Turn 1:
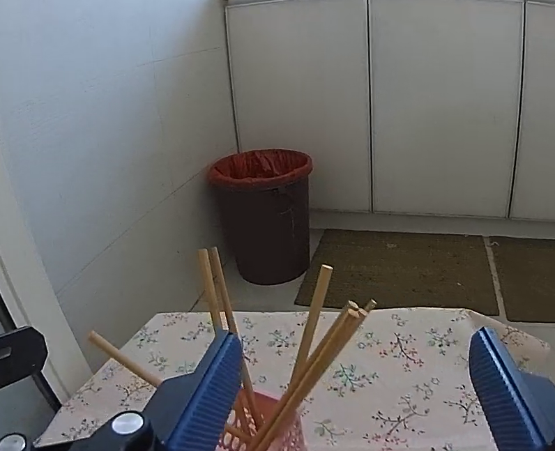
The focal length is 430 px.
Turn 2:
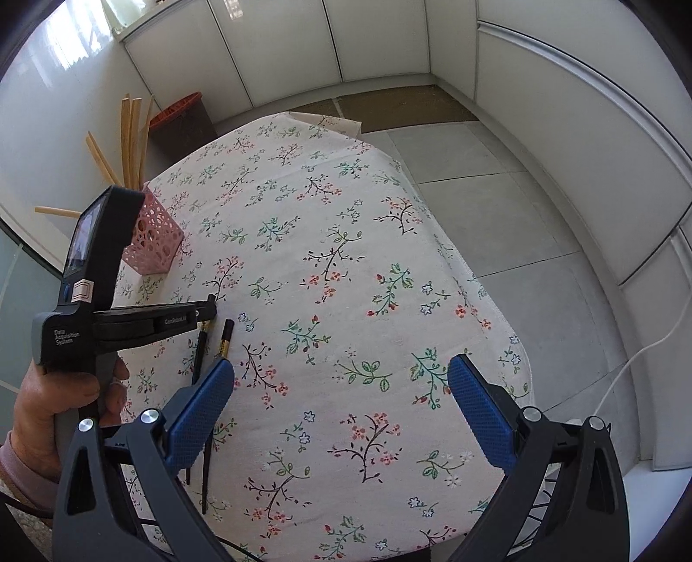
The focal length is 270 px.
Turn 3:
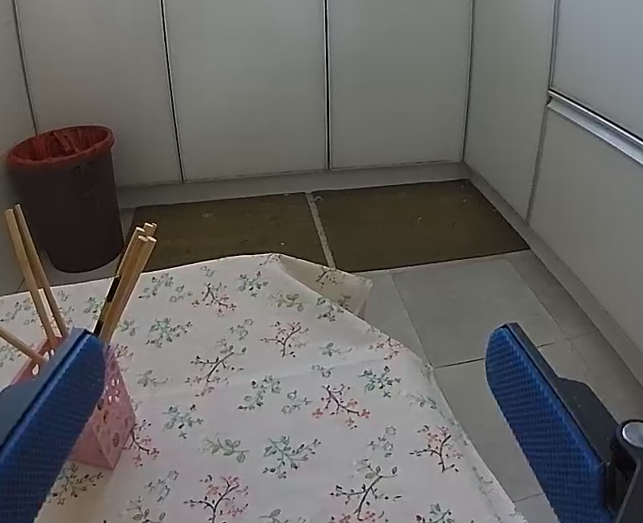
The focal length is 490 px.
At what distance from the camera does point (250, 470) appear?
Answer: approx. 40.8 cm
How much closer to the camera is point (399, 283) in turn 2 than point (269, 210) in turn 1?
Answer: 79.7 cm
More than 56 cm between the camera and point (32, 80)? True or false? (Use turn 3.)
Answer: true
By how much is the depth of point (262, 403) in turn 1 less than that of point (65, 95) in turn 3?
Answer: 74.8 cm
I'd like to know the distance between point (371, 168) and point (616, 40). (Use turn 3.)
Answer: approx. 81.4 cm
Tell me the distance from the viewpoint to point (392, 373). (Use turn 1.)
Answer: approx. 46.6 cm
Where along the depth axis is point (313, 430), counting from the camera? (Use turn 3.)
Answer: approx. 44.7 cm
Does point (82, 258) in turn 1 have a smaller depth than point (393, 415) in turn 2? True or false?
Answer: false
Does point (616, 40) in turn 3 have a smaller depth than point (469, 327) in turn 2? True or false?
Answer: false
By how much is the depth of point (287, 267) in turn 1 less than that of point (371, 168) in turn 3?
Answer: 25.4 cm
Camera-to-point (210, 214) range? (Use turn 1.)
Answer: approx. 115.7 cm
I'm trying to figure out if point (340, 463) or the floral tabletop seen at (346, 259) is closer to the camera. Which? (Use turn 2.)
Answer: point (340, 463)
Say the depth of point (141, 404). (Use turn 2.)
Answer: approx. 21.7 cm
